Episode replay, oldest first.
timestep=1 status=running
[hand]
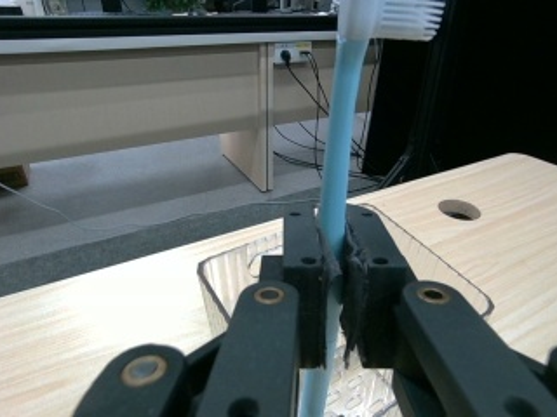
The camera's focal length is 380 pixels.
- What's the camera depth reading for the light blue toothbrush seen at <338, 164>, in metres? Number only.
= 0.09
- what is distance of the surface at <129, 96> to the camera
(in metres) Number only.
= 1.39
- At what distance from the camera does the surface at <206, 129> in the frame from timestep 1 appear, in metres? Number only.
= 1.60
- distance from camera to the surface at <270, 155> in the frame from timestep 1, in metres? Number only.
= 1.79
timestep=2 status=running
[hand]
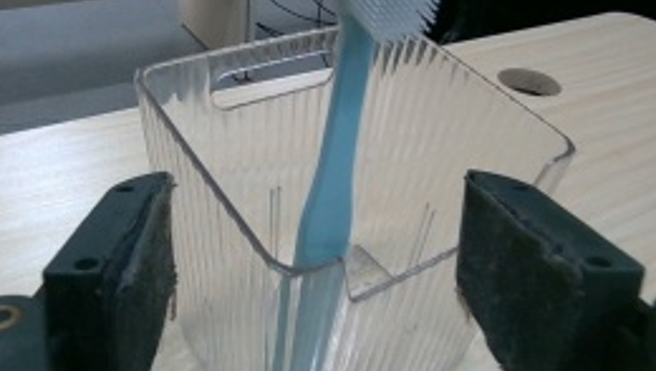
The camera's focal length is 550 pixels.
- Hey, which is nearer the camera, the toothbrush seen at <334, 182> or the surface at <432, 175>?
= toothbrush seen at <334, 182>
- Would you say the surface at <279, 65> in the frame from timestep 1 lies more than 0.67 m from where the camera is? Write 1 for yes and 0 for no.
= 1
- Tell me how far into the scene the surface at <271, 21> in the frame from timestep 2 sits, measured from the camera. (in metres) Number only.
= 2.14
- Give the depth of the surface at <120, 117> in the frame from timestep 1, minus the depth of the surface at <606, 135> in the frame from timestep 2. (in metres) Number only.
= 1.01
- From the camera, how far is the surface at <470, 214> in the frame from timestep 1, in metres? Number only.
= 0.44
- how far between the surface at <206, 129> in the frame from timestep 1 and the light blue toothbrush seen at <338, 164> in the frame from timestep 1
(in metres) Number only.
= 1.58
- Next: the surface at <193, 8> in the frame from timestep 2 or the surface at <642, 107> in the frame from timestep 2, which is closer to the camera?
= surface at <642, 107> in the frame from timestep 2
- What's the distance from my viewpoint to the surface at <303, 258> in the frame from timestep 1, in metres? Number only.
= 0.08
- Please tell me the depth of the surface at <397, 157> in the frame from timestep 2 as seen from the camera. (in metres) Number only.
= 0.24
